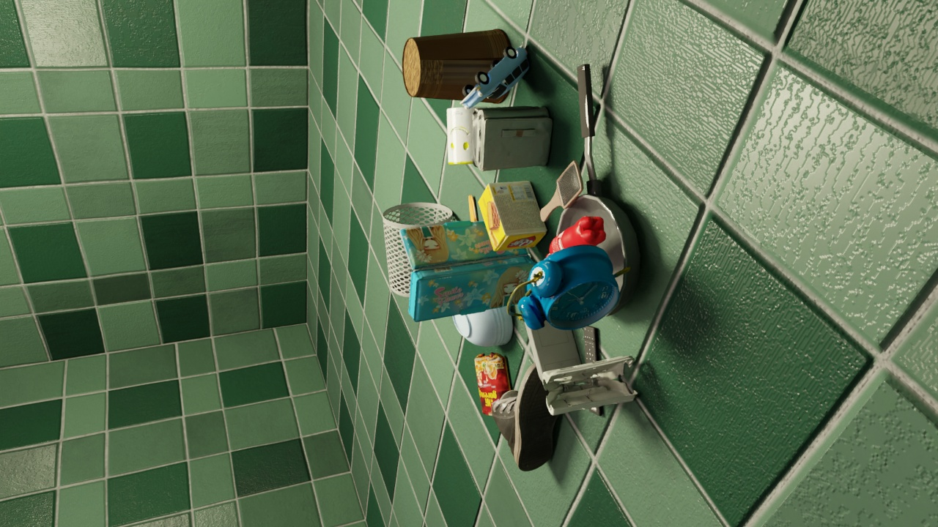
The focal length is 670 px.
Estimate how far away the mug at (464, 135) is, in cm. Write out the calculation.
Edges: (464, 106), (464, 164)
Real size ≈ 11.1 cm
Apparent size = 164 − 106 = 58 px
Depth = focal length × real size ÷ apparent size = 670 × 11.1 ÷ 58 = 128.2 cm
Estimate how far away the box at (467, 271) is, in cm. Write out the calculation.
Edges: (409, 262), (535, 262)
Real size ≈ 22.0 cm
Apparent size = 535 − 409 = 126 px
Depth = focal length × real size ÷ apparent size = 670 × 22.0 ÷ 126 = 117.0 cm
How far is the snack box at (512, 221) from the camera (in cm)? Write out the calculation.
Edges: (500, 182), (522, 248)
Real size ≈ 12.0 cm
Apparent size = √((522 − 500)² + (248 − 182)²) = 70 px
Depth = focal length × real size ÷ apparent size = 670 × 12.0 ÷ 70 = 114.9 cm
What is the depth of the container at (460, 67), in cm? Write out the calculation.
Edges: (402, 57), (511, 46)
Real size ≈ 19.6 cm
Apparent size = √((511 − 402)² + (57 − 46)²) = 110 px
Depth = focal length × real size ÷ apparent size = 670 × 19.6 ÷ 110 = 119.4 cm
